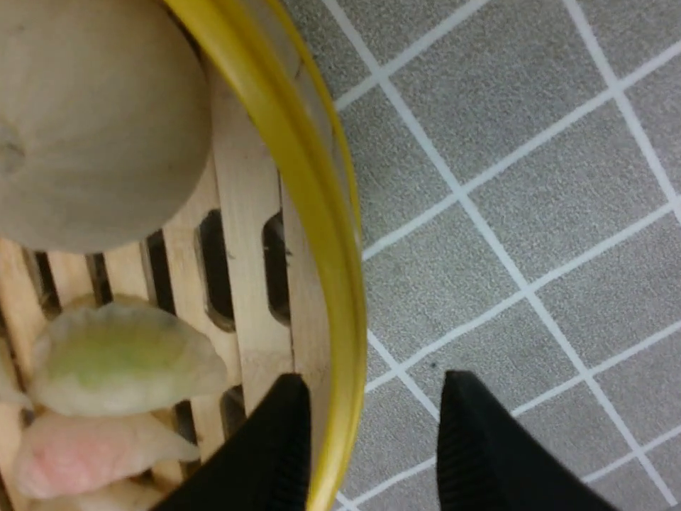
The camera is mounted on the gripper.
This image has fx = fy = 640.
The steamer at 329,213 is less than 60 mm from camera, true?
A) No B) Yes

A

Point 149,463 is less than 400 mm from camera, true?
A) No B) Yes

B

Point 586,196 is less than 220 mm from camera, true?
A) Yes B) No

A

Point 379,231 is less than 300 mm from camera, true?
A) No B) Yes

B

